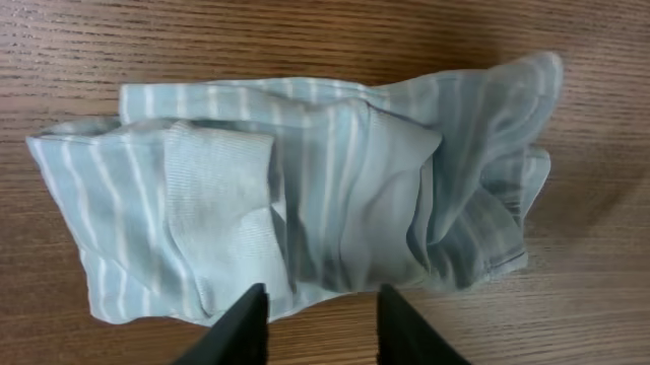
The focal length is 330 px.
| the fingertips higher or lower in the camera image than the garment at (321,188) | lower |
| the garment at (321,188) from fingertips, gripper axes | left 0.0 in, then up 0.5 in, then forward 1.9 in |
